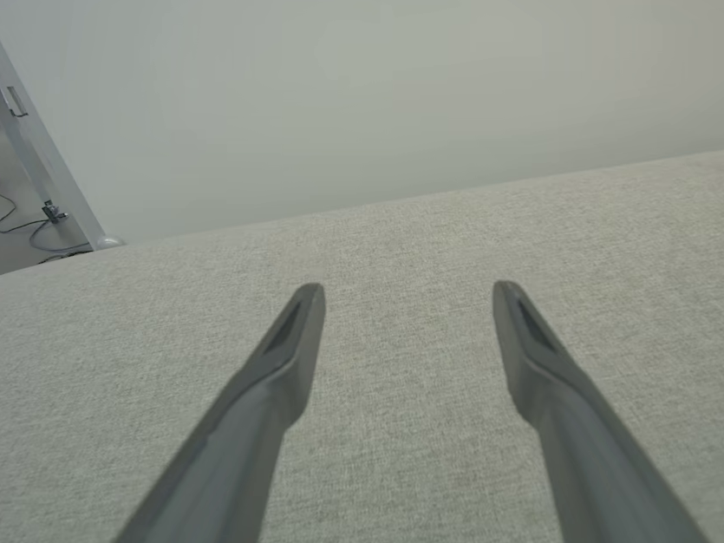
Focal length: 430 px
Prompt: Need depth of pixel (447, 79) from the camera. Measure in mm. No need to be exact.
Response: 439mm

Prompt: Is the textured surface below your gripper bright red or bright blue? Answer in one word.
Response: Neither

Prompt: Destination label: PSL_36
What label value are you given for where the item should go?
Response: The item should go to the place labelled PSL_36.

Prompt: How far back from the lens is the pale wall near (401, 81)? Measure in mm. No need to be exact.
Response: 437mm

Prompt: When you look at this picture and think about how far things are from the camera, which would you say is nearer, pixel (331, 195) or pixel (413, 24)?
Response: Pixel (413, 24)

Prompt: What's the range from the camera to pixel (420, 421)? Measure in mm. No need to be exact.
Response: 166mm

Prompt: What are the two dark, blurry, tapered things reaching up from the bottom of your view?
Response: They are the two fingers of my gripper.

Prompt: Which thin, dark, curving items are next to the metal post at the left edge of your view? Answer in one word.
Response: Cables

